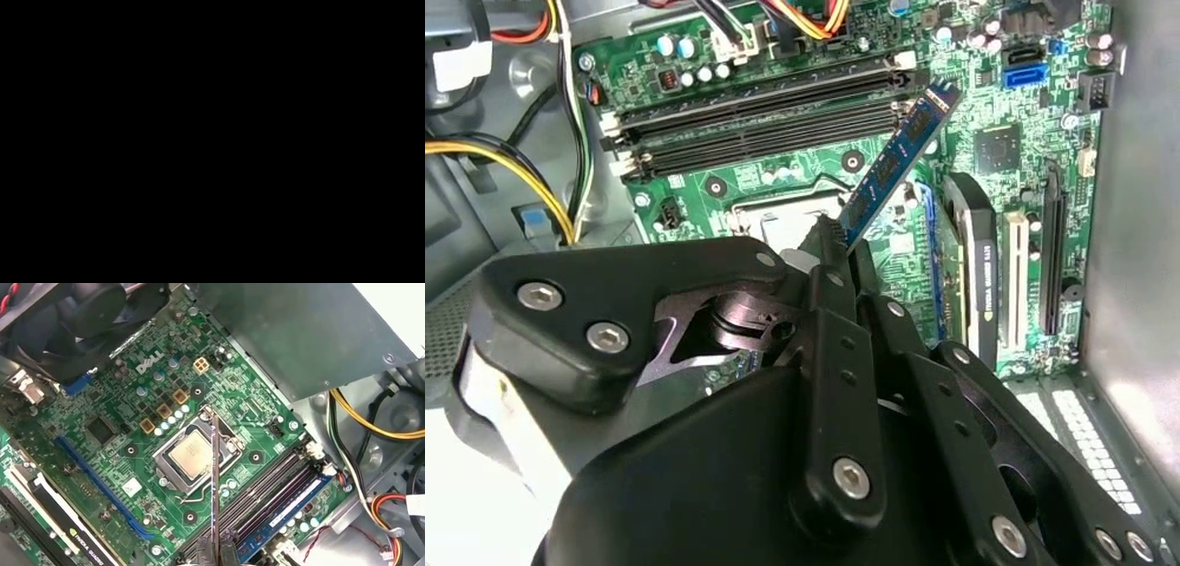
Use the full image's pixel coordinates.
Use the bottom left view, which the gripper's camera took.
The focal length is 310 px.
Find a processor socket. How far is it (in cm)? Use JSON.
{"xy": [188, 453], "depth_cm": 25.7}
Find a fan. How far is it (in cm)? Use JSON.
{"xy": [66, 302], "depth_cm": 14.8}
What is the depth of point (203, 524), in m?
0.260
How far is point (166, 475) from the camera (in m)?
0.257
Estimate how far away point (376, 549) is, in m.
0.283
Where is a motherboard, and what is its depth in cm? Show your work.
Location: (105, 441)
Endpoints: (10, 521), (280, 400)
Span in pixels = sqrt((280 - 10)**2 + (521 - 400)**2) = 296 px
Real span ~ 24.4 cm
Depth = focal length * real span / span in pixels = 310 * 24.4 / 296 = 25.6 cm
